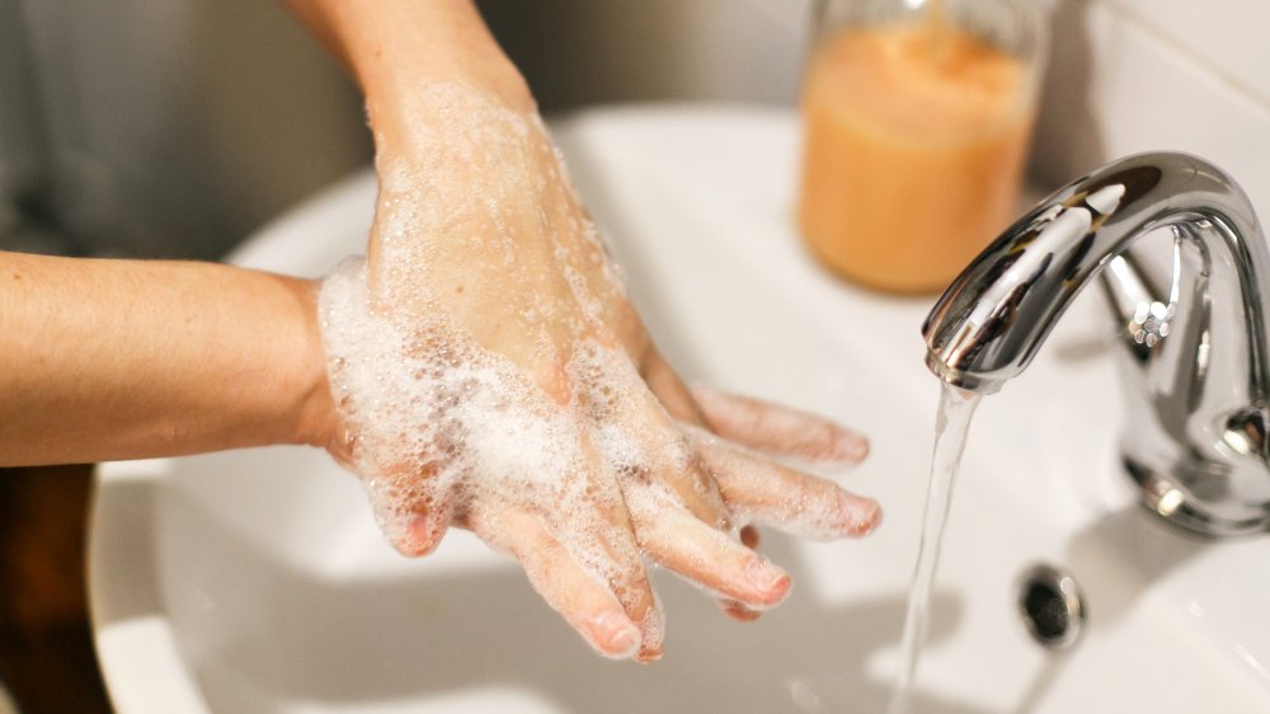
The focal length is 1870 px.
the orange liquid soap depth (from camera) (mm): 640
pixel <245, 507> depth (from camera) (mm): 634
pixel <1214, 17> depth (from camera) (mm): 605
pixel <476, 567> depth (from camera) (mm): 671
